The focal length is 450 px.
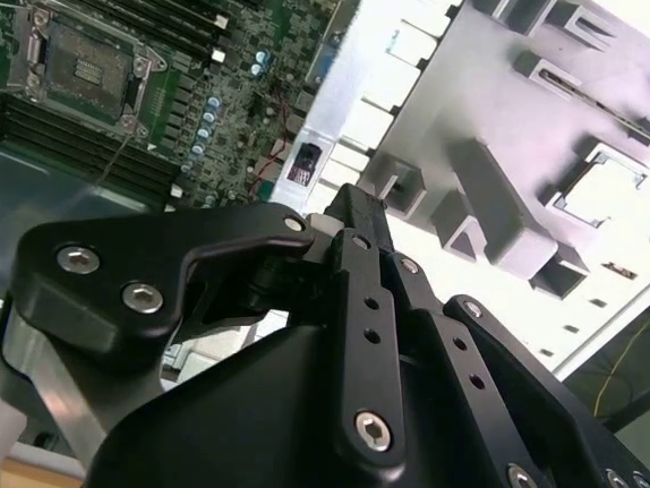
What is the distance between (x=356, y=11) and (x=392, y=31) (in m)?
0.015

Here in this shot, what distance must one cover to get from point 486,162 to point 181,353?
247 millimetres

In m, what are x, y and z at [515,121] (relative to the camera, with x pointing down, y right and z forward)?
(-0.096, 0.149, 0.346)

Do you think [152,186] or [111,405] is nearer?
[111,405]

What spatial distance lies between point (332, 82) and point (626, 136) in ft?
0.959

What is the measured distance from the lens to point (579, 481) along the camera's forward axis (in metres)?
0.080

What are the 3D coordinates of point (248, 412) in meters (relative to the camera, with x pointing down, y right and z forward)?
(0.025, -0.011, 0.066)

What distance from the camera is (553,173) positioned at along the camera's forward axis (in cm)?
36.8

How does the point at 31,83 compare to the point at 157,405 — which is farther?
the point at 31,83

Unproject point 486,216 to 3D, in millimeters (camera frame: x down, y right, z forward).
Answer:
(-18, 104, 287)

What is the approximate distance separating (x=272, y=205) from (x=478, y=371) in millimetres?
63

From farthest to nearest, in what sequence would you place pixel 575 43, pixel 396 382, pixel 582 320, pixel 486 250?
pixel 582 320
pixel 575 43
pixel 486 250
pixel 396 382

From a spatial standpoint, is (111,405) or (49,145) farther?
(49,145)

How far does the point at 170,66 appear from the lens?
32.0 centimetres

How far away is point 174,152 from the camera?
14.09 inches

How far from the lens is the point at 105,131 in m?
0.349

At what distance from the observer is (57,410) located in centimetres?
6.9

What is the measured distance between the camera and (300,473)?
61mm

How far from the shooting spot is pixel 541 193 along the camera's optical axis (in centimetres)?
37.8

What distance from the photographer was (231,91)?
32.9cm

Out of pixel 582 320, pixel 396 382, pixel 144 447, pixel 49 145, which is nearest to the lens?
pixel 144 447

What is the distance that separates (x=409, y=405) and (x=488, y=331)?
3.8 cm
